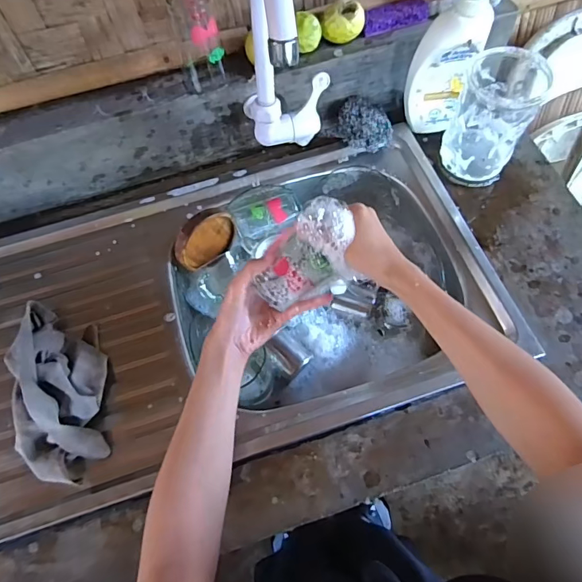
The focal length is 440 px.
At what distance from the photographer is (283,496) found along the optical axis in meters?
0.480

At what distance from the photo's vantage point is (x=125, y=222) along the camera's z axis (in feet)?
2.122

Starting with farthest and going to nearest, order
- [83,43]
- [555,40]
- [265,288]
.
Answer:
[555,40], [83,43], [265,288]

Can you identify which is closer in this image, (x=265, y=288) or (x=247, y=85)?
(x=265, y=288)

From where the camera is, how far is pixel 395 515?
1.243m

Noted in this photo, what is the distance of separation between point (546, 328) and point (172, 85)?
1.932 feet

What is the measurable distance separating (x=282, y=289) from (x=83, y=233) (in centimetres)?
36.8

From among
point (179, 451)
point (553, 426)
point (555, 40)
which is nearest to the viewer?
point (553, 426)

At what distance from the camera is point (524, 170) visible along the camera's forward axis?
0.648m

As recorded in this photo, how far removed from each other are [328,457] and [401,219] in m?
0.384

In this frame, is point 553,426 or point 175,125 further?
point 175,125

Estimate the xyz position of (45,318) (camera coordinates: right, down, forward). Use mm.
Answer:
(-318, 35, 564)

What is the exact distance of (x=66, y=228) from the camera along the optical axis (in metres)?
0.649

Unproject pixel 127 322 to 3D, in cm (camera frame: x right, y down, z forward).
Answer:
(-21.7, 4.2, 57.9)

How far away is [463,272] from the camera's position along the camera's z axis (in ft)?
1.913

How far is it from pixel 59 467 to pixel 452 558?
3.749 feet

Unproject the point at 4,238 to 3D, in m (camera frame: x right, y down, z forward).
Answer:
(-0.427, -0.078, 0.648)

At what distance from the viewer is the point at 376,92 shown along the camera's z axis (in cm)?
67.3

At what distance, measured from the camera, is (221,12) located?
588 mm

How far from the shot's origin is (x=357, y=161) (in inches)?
26.33

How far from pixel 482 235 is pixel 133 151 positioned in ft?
1.672

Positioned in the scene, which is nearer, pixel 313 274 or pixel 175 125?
pixel 313 274

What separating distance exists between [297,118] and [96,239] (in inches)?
13.24
